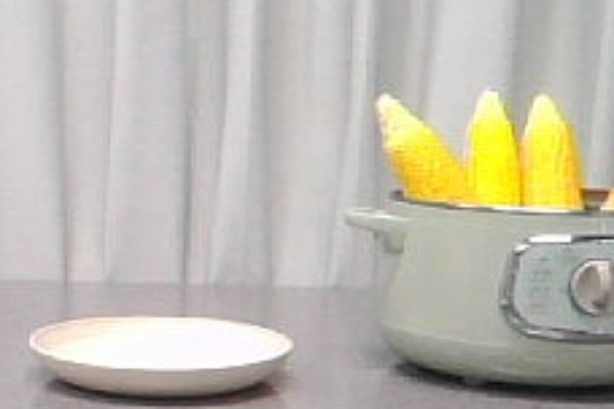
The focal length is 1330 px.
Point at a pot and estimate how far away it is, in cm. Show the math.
Pixel: (499, 297)
Endpoints: (539, 209), (542, 384)
Size in pixels = sqrt((542 - 539)^2 + (384 - 209)^2) = 175 px
Physical size ≈ 12.3 cm
Distance from the camera = focal length * physical size / size in pixels = 1330 * 12.3 / 175 = 93.5 cm
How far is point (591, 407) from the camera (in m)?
0.94
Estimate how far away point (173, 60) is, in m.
1.39
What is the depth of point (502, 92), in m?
1.40
